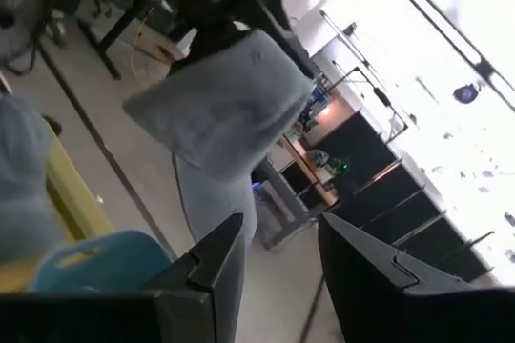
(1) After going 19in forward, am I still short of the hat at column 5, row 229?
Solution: no
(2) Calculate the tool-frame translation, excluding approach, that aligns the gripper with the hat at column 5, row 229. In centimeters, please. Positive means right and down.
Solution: [-29.4, 12.4]
